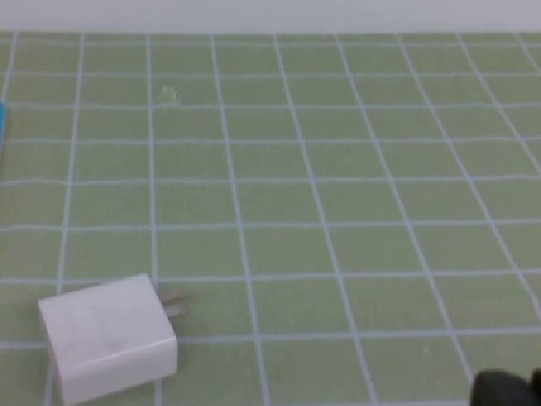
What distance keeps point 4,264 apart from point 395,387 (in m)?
0.212

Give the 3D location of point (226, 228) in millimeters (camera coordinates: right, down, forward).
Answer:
(-25, 15, 446)

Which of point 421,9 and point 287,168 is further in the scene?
point 421,9

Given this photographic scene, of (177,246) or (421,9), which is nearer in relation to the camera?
(177,246)

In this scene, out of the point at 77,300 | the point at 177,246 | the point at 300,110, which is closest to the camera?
the point at 77,300

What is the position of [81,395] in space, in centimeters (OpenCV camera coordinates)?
(-8.4, 8.6, 33.5)

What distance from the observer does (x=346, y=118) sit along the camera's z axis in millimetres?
547

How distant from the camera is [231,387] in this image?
0.363 m

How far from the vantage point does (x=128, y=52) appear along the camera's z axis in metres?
0.577

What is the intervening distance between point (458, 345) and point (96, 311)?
0.186 metres

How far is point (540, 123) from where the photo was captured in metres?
0.571

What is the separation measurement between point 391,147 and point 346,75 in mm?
90

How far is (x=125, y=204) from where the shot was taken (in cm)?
44.9

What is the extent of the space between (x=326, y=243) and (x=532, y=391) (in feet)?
1.119

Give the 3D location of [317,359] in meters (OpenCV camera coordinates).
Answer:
(0.024, 0.078, 0.383)

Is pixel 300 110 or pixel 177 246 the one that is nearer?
pixel 177 246

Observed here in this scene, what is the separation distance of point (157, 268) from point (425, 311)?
0.480 feet

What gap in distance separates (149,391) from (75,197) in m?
0.144

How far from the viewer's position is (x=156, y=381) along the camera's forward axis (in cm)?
35.9

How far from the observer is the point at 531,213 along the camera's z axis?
49.3 centimetres

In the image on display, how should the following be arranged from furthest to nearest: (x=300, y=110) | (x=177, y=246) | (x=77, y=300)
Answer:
(x=300, y=110) → (x=177, y=246) → (x=77, y=300)

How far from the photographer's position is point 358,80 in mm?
587

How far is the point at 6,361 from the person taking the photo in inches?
14.00
